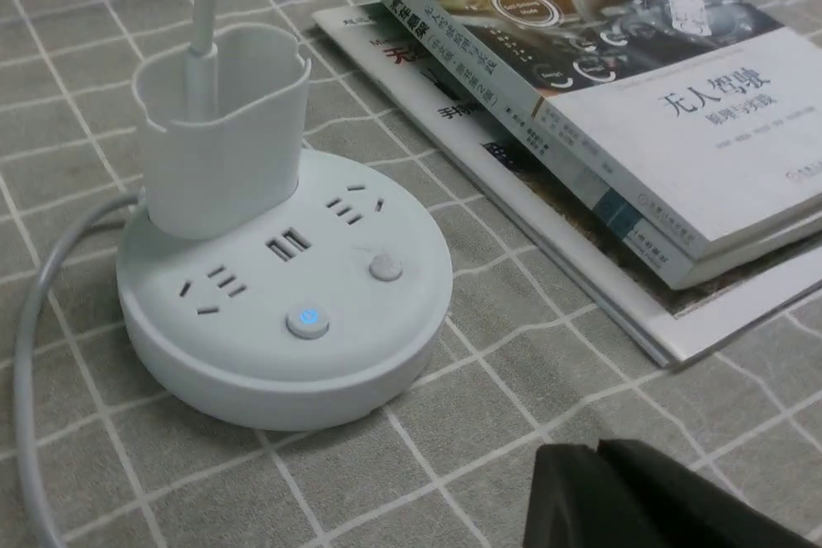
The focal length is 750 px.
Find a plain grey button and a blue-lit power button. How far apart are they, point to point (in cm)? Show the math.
Plain grey button: pixel (388, 269), depth ≈ 29.2 cm
Blue-lit power button: pixel (306, 318), depth ≈ 27.2 cm
Difference in the image plane ≈ 3.7 cm
Depth difference = 29.2 - 27.2 = 2.0 cm
Total distance = √(difference in the image plane² + depth difference²) = √(3.7² + 2.0²) = 4.2 cm
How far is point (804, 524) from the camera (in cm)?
27.2
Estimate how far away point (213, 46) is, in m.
0.273
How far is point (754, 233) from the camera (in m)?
0.327
